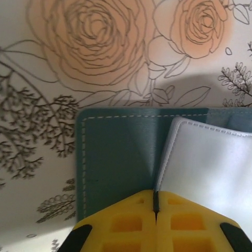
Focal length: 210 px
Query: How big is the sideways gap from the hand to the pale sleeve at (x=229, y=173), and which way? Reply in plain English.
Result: About 3.8 cm to the right.
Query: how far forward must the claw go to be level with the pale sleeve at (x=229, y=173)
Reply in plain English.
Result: Something like 1.5 cm.
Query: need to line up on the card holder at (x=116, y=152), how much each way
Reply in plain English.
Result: Move 1.6 cm to the left and 2.6 cm up.
